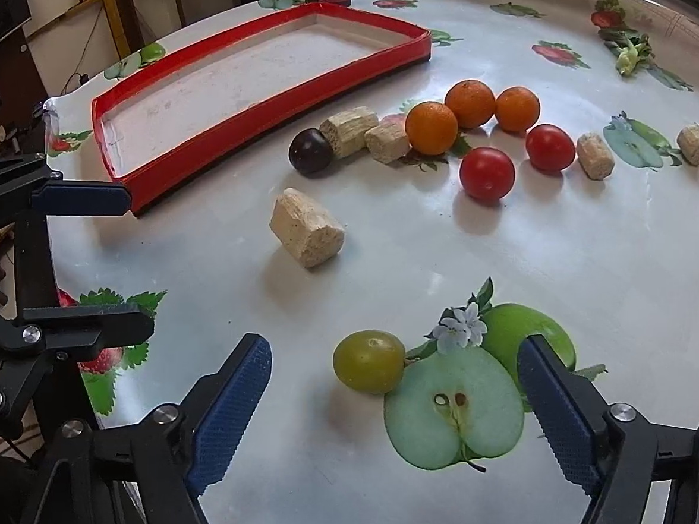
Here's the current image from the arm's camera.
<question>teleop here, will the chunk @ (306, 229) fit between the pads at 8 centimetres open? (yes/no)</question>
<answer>Yes</answer>
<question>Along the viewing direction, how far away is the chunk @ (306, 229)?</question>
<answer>The camera sees the chunk @ (306, 229) at a depth of 15.7 centimetres.</answer>
